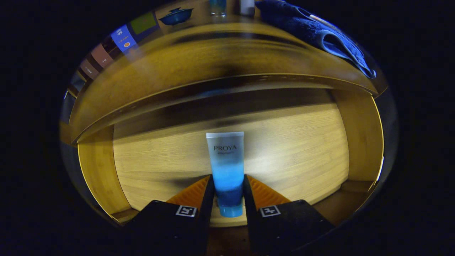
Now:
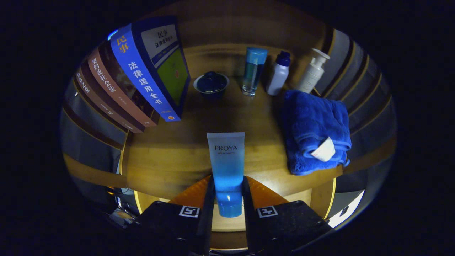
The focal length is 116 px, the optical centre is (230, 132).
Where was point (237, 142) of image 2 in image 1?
moved
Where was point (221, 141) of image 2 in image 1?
moved
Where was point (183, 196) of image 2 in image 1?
on the gripper
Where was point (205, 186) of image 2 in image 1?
on the gripper
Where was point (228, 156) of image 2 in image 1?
moved
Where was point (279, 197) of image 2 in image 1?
on the gripper
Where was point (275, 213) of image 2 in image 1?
on the gripper
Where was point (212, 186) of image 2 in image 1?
on the gripper
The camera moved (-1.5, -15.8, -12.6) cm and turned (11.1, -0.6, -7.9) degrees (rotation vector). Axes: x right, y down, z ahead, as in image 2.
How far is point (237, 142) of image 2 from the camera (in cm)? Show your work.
Same point in image 1: it moved, so can't triangulate
Depth by eye ≈ 11.6 cm
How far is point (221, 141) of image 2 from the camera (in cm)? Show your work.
Same point in image 1: it moved, so can't triangulate
Depth by eye ≈ 11.5 cm
